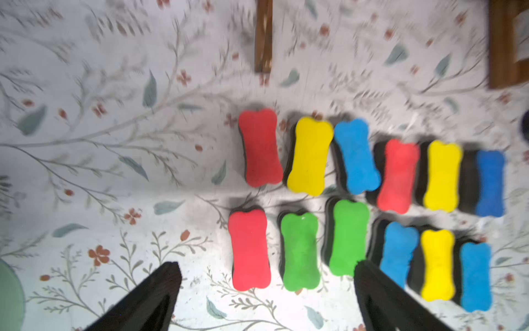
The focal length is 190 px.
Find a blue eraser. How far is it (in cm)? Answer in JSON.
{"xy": [351, 132], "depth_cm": 18.8}
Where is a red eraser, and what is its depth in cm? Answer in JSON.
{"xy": [258, 123], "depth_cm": 17.6}
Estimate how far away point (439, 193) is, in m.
0.20
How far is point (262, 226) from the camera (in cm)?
17.9
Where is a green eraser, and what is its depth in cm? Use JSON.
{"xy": [298, 225], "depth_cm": 18.3}
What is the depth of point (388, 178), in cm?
19.1
